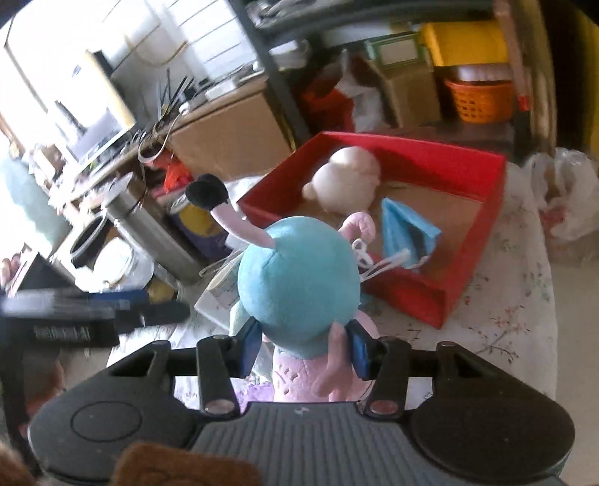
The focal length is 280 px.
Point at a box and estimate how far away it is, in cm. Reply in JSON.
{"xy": [408, 86], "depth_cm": 55.6}
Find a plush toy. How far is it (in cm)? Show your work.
Location: (344, 186)
Edge pixels: (322, 166), (374, 197)
Size in the image = sqrt((374 - 322)**2 + (197 - 166)**2) = 61 px
True size ~ 7.7 cm
Distance from the camera = focal length * true size / size in the image = 280 * 7.7 / 61 = 35.3 cm
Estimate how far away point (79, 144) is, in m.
1.159
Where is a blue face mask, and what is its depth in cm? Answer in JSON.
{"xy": [410, 237], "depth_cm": 26.9}
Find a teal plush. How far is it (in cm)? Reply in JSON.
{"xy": [300, 286], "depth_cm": 11.0}
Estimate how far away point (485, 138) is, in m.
0.526
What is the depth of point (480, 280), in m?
0.231
